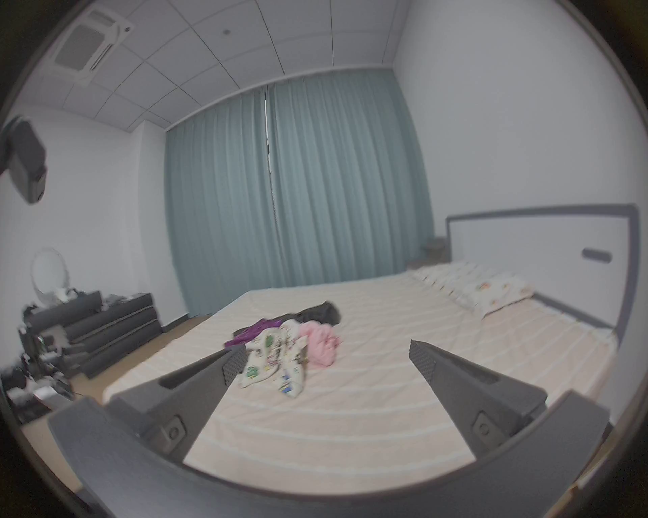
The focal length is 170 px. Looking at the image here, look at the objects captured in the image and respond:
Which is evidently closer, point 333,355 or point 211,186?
point 333,355

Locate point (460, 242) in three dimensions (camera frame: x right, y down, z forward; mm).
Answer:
(1114, -133, 1190)

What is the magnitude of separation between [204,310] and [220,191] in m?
1.590

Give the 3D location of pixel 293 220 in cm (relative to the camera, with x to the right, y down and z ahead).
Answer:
(-31.2, -40.4, 177.6)

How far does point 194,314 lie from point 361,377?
262.4cm

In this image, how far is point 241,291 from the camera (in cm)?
196.0

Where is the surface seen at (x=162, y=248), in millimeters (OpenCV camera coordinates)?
(-2159, -147, 1819)

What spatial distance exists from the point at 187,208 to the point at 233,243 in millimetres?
885

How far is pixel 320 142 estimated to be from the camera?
163.0 centimetres

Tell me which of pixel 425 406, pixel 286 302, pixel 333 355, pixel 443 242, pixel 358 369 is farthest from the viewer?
pixel 443 242

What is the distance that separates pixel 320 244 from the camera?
5.872ft

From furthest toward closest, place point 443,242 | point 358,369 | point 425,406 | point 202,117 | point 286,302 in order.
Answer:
point 202,117 > point 443,242 > point 286,302 > point 358,369 > point 425,406

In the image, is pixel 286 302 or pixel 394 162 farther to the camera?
pixel 394 162

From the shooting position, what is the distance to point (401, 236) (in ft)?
5.716

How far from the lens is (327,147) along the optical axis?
5.361 ft

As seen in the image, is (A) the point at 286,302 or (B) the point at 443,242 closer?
(A) the point at 286,302

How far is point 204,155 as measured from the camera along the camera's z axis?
1.750m

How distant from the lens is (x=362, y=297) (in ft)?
3.613

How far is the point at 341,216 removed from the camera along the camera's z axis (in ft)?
5.690

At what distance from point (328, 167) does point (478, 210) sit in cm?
139.3

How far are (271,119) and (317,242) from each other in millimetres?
1537

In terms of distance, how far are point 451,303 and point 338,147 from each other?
5.608 feet

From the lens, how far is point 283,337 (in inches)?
23.48
